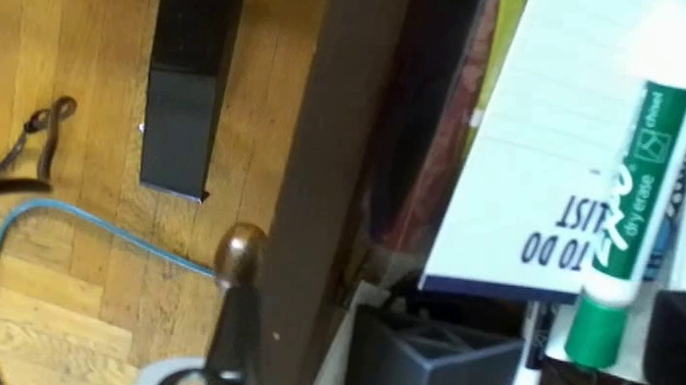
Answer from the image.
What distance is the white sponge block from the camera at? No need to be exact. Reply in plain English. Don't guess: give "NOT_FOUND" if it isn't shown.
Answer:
NOT_FOUND
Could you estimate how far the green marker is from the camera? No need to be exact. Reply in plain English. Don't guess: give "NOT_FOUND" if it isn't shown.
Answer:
Somewhere near 23 cm.
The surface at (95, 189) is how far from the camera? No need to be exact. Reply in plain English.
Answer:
89 cm or so.
